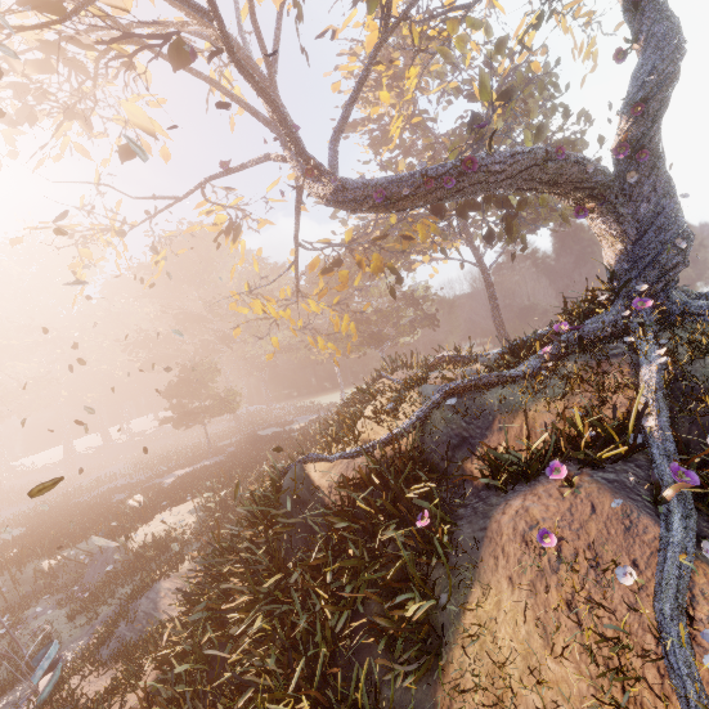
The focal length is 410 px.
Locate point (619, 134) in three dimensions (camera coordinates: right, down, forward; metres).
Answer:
(6.66, -5.51, 10.01)

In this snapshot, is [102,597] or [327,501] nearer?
[327,501]

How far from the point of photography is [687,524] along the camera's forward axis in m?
5.19

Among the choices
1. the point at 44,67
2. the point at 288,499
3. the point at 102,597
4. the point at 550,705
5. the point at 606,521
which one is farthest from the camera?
the point at 102,597

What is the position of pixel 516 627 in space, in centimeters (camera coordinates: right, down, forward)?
(219, 366, 544)

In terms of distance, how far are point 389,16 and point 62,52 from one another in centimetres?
1042

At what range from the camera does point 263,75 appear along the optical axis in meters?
14.1

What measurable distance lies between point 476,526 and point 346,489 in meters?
2.96

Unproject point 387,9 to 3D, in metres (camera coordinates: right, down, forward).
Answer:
(0.95, -9.55, 11.32)

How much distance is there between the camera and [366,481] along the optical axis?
27.5ft

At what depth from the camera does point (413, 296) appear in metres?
42.8

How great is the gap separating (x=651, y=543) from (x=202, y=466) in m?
33.8

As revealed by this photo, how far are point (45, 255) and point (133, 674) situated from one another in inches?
2625

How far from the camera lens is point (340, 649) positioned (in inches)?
290

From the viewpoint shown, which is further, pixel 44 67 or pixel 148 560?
pixel 148 560

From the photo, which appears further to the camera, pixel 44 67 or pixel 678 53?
pixel 44 67

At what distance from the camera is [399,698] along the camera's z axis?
20.1ft

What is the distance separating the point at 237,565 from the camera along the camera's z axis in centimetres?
984

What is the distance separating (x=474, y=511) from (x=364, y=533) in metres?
2.04

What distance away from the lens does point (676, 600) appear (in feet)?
14.2

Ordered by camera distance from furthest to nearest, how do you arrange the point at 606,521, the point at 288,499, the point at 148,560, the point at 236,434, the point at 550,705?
the point at 236,434 → the point at 148,560 → the point at 288,499 → the point at 606,521 → the point at 550,705

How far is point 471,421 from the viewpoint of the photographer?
927 centimetres

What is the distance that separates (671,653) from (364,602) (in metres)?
4.78
